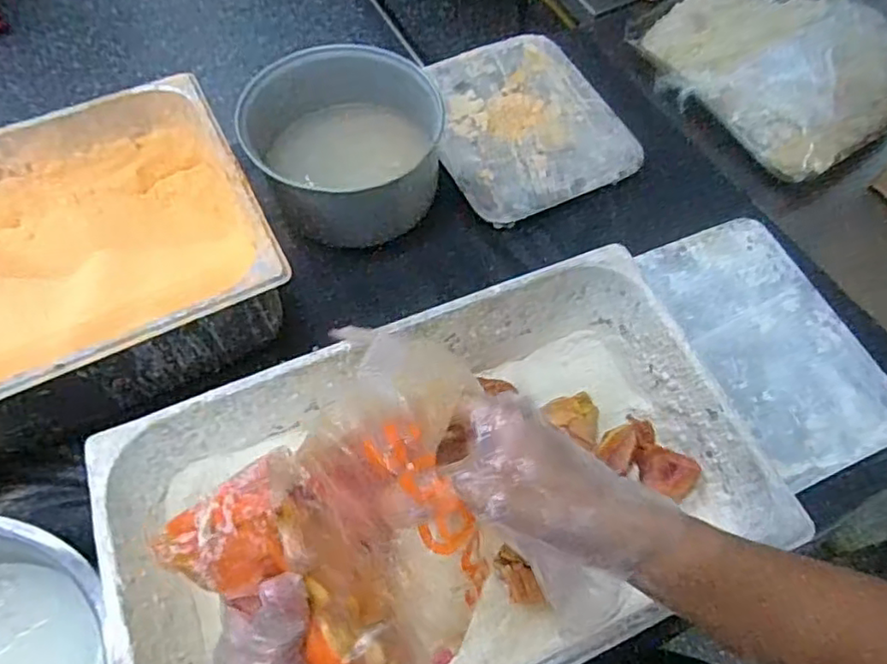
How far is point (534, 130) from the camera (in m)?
0.86
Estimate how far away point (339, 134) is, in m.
0.72
